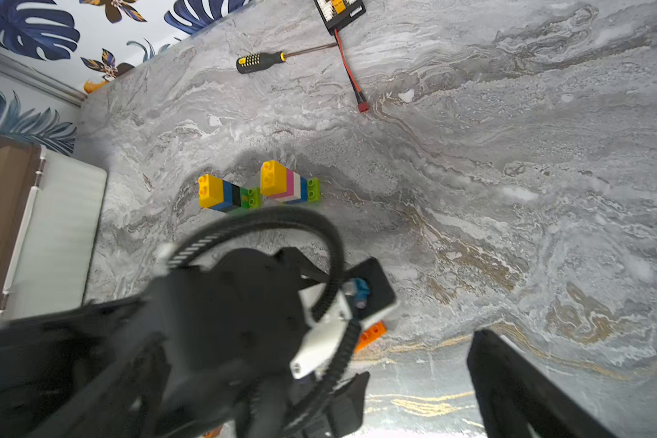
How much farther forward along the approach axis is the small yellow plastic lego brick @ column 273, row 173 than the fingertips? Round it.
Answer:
0.28 metres
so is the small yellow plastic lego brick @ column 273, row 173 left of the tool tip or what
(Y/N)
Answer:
Y
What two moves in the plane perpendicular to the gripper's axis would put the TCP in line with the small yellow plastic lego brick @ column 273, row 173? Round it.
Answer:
left: 0.06 metres, down: 0.08 metres
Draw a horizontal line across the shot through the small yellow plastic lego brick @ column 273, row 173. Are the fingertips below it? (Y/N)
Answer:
Y
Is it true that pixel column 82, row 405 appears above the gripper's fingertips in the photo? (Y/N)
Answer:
N
